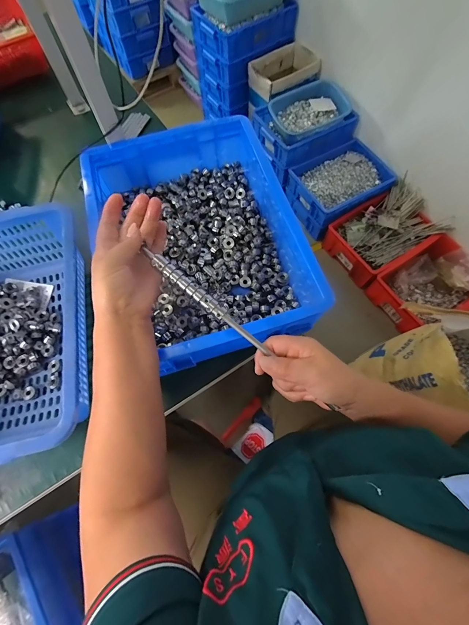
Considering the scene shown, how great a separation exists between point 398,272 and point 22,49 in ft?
5.072

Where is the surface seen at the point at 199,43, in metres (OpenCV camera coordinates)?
(-0.185, -1.424, 1.533)

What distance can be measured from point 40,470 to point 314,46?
2153mm

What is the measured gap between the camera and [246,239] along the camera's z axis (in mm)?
519

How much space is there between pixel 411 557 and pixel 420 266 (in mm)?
1463

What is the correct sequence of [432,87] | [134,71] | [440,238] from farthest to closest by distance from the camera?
1. [134,71]
2. [440,238]
3. [432,87]

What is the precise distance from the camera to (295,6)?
1435 millimetres

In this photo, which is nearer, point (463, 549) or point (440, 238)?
point (463, 549)

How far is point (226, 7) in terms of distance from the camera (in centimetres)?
132.5

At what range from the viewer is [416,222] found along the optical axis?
1.324 meters

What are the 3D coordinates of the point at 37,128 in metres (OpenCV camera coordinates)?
(-0.478, -0.447, 0.704)

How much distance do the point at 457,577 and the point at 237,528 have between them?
15.4 cm

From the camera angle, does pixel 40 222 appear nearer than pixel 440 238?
Yes

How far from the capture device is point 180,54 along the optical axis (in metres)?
1.766

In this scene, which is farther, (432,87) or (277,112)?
(277,112)

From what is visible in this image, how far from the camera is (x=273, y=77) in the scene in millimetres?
1541

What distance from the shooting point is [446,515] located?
0.175 meters

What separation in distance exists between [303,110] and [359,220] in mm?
630

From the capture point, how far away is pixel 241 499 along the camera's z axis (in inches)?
10.83

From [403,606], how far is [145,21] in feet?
8.186

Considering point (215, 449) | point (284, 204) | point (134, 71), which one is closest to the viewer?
point (284, 204)

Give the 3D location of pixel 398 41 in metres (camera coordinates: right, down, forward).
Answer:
(0.661, -1.092, 1.168)

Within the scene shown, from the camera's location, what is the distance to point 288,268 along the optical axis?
501 mm
